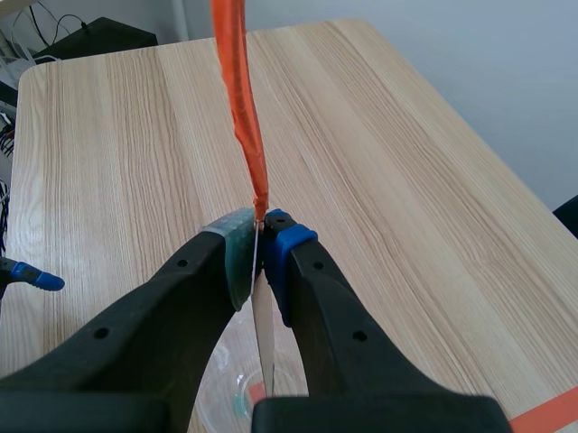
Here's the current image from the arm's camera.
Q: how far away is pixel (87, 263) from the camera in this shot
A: approximately 36.3 cm
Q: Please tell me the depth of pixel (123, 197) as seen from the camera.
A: approximately 41.3 cm
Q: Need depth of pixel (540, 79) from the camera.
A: approximately 65.2 cm
